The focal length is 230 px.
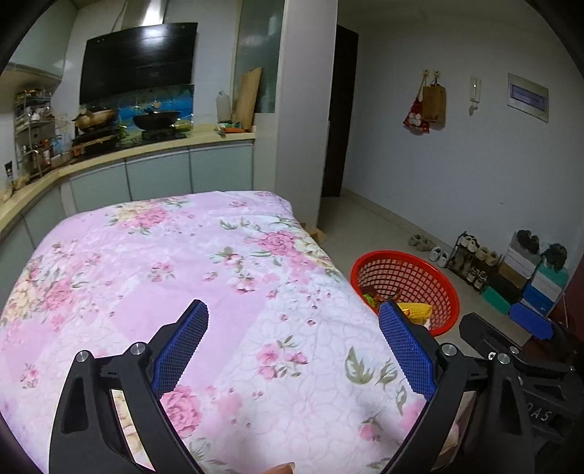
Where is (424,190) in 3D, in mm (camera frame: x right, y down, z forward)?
(1205, -472, 1749)

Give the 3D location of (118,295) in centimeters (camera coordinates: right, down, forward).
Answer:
(-24.5, 7.5, 24.2)

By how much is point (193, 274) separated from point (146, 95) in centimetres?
161.4

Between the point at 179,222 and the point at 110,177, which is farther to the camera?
the point at 110,177

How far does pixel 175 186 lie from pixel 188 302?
1.053 meters

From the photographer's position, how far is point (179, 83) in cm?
110.8

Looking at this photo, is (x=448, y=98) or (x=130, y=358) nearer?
(x=130, y=358)

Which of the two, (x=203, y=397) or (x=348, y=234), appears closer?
(x=203, y=397)

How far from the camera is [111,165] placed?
826mm

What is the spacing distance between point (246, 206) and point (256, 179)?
2.830 ft

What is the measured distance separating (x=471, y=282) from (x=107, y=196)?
95.69 inches

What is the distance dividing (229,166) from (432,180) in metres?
1.658

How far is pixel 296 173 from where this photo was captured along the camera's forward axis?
1.165 meters

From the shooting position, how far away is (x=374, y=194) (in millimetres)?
2272

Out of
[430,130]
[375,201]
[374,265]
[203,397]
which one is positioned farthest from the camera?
[375,201]

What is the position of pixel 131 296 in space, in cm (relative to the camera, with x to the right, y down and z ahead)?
(-22.0, 7.5, 24.8)

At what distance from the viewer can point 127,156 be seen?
866 mm

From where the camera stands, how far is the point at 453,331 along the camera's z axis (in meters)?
0.974

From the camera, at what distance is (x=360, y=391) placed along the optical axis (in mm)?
174

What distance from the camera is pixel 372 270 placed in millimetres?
419

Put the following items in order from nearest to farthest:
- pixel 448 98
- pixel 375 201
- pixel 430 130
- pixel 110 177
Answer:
1. pixel 110 177
2. pixel 448 98
3. pixel 430 130
4. pixel 375 201

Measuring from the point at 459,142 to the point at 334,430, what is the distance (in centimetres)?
200.8

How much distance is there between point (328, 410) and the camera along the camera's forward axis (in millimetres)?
158
